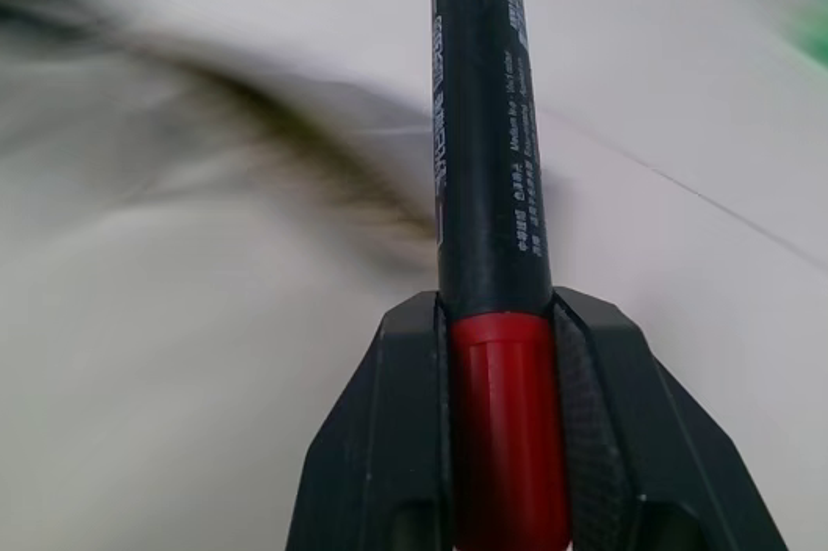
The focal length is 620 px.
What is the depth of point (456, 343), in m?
0.08
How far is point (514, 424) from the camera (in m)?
0.08
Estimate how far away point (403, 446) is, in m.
0.06
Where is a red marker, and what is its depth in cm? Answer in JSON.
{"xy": [512, 515], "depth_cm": 7.2}
